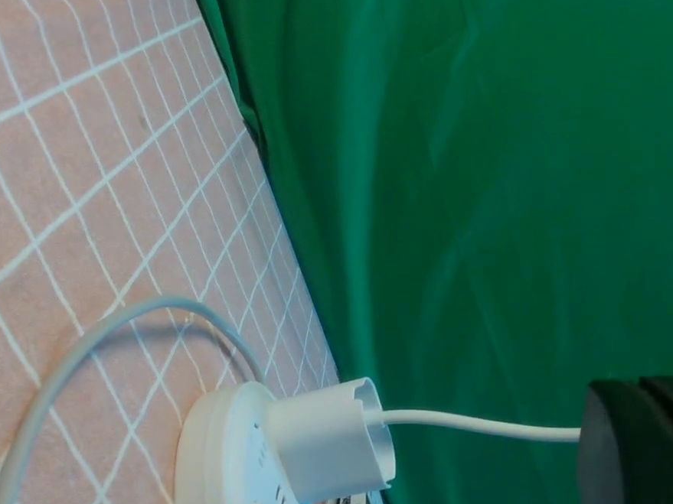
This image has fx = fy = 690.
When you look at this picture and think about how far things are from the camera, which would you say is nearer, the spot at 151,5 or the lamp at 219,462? lamp at 219,462
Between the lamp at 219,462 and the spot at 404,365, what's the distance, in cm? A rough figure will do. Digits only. 40
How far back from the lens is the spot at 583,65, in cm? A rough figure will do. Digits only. 58
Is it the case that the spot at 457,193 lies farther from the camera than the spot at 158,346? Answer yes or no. Yes
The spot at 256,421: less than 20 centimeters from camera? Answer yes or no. No
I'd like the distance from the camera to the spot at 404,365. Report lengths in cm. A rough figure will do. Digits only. 73
